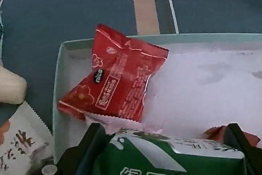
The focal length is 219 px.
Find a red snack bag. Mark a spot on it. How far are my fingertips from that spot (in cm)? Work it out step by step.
Where the fingertips would meet: pixel (162, 127), depth: about 13.1 cm
Red snack bag: pixel (116, 84), depth: about 16.9 cm
Ahead = object depth - fingertip depth = 16.9 - 13.1 = 3.8 cm
Right of the fingertips: about -3.6 cm
Down from the fingertips: about -2.4 cm
Total distance = sqrt(ahead^2 + right^2 + down^2) = sqrt(3.8^2 + (-3.6)^2 + (-2.4)^2) = 5.8 cm
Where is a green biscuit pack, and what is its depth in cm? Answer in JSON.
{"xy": [169, 173], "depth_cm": 8.3}
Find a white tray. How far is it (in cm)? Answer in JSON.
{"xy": [235, 82], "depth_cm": 22.7}
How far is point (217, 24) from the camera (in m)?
0.262
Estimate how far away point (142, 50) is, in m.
0.196
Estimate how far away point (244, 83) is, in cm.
22.8
